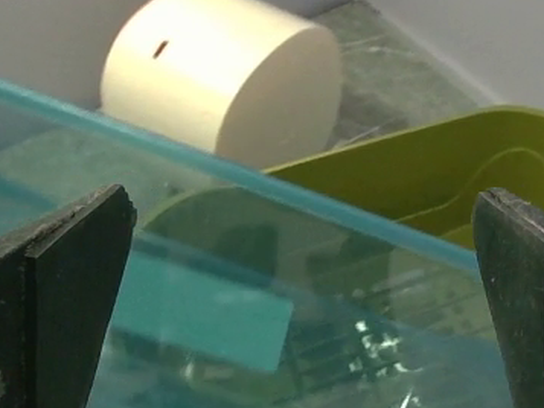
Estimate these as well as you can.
- How far in front of the end effector tip, along its axis, is the white cylinder at pixel <223, 73>?
- The white cylinder at pixel <223, 73>: 32.3 cm.
- does the tool need to go right to center on the white cylinder at pixel <223, 73>
- no
